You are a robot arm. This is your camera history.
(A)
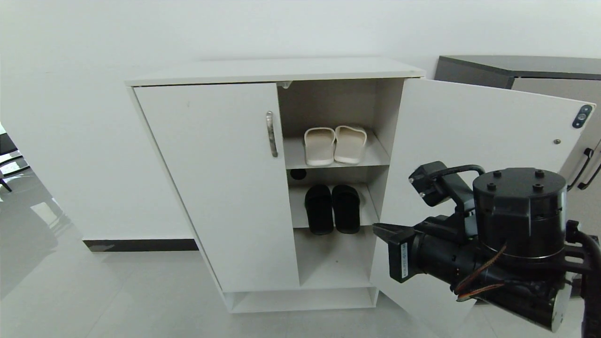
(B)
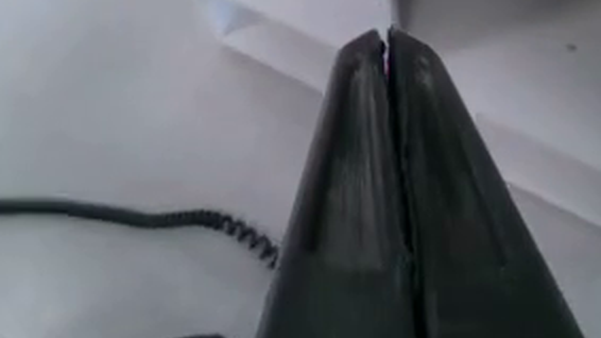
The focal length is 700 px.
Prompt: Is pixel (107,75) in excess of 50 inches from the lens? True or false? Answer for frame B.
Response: false

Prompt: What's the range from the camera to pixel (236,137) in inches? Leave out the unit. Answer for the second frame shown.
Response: 34.4

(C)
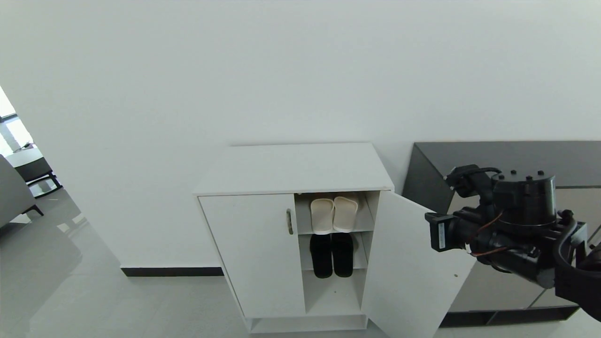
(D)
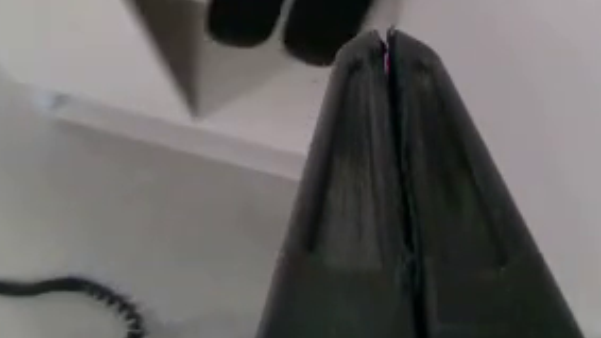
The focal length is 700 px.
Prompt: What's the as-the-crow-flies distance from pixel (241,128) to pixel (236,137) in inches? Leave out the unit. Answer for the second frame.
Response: 0.5

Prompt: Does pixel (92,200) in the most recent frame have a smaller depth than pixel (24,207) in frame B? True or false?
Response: false

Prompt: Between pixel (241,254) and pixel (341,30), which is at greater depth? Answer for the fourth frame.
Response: pixel (241,254)

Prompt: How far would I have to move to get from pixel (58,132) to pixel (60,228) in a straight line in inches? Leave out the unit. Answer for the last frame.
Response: 6.0

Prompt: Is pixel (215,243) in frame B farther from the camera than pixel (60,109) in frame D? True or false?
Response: false

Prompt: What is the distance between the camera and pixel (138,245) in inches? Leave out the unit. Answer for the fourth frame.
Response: 42.1

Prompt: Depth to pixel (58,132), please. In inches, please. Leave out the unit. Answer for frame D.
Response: 43.5

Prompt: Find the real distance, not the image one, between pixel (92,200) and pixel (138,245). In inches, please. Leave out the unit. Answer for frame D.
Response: 4.0

